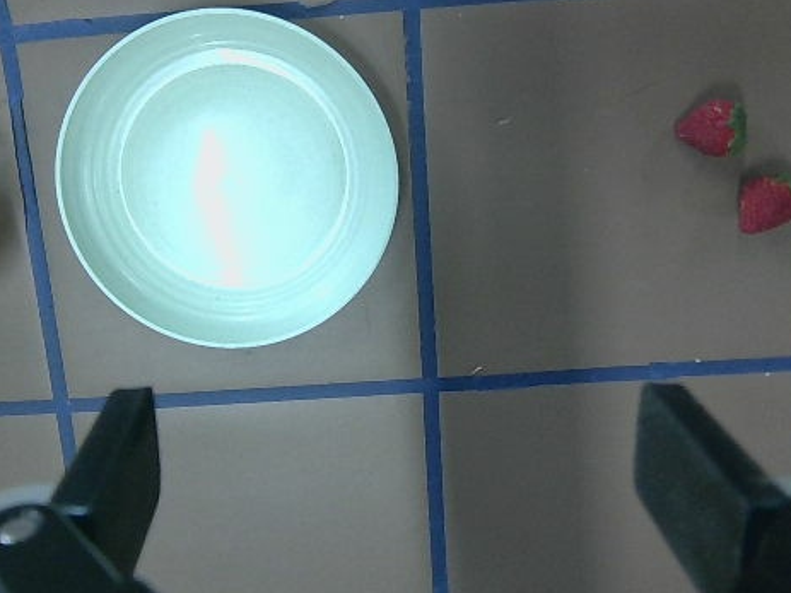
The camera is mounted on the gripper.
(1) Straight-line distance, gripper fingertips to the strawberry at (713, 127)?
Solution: 35.5 cm
